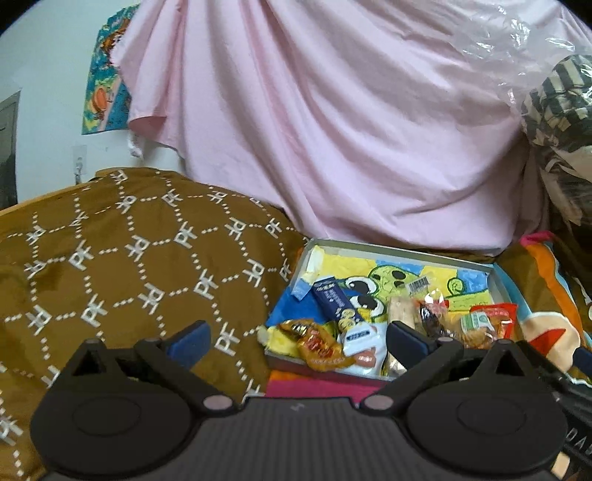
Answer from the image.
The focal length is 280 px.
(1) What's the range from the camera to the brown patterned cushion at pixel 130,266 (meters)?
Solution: 0.295 m.
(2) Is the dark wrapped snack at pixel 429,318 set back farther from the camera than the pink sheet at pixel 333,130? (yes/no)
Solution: No.
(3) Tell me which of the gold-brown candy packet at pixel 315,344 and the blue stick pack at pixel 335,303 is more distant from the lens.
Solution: The blue stick pack.
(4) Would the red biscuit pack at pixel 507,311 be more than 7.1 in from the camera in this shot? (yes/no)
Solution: Yes.
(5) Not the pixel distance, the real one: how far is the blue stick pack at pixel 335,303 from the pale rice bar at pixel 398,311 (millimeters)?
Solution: 87 mm.
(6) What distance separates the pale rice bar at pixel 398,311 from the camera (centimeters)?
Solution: 35.0 cm.
